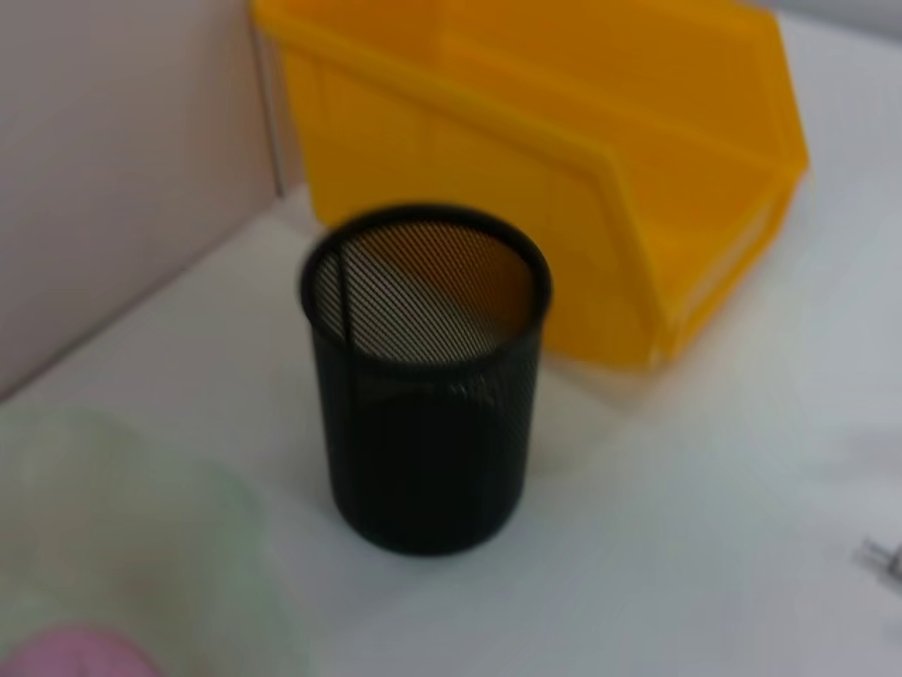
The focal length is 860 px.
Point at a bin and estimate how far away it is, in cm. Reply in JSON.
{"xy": [564, 169], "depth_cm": 31.7}
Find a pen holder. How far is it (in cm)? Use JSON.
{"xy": [422, 381], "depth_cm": 25.2}
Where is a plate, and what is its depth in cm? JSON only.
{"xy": [126, 523], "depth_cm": 29.5}
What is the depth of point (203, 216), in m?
0.435
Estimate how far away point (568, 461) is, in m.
0.353
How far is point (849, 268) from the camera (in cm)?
43.8
